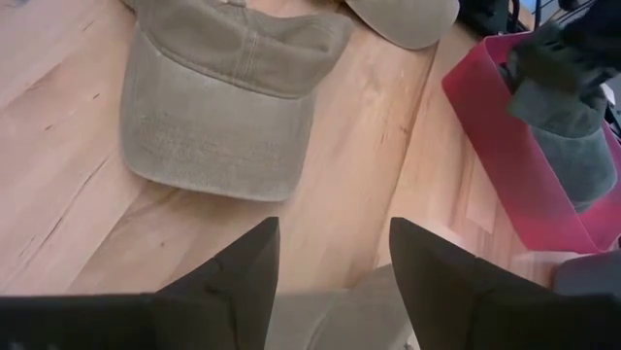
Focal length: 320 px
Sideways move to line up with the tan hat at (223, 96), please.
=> With respect to the gripper tips, the lateral displacement of the tan hat at (223, 96) is 6.6 cm to the left.
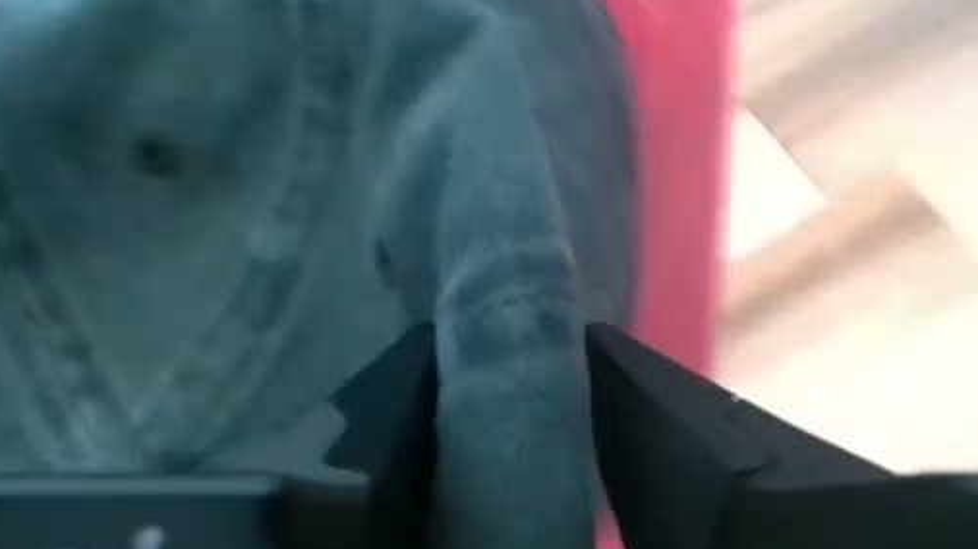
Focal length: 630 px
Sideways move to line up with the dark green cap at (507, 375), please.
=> With respect to the gripper tips, the lateral displacement of the dark green cap at (507, 375) is 0.3 cm to the left.
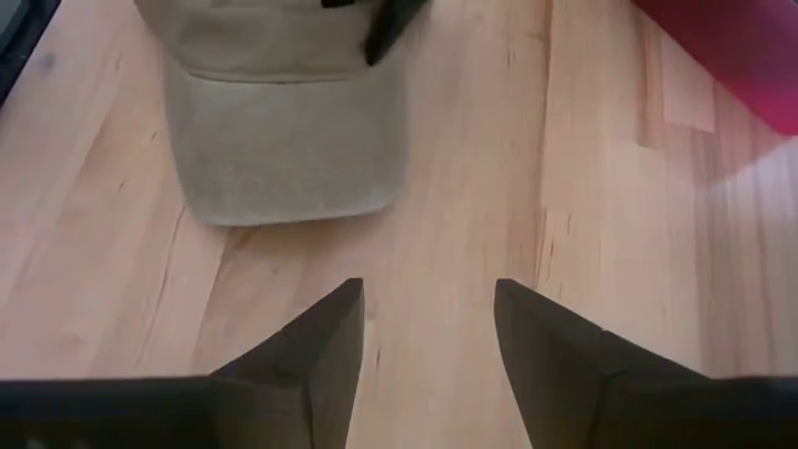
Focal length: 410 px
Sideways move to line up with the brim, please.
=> With respect to the gripper tips, the lateral displacement of the brim is 7.0 cm to the left.
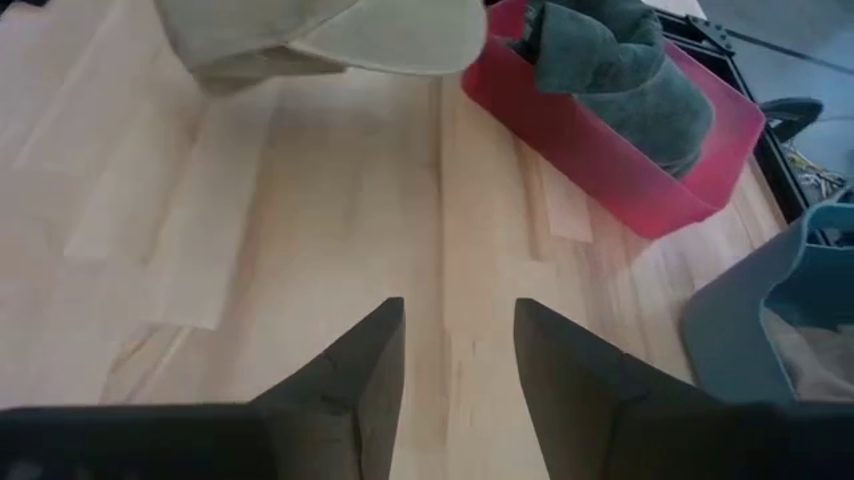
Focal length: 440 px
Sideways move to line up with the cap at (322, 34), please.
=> With respect to the gripper tips, the lateral displacement of the cap at (322, 34) is 6.2 cm to the left.
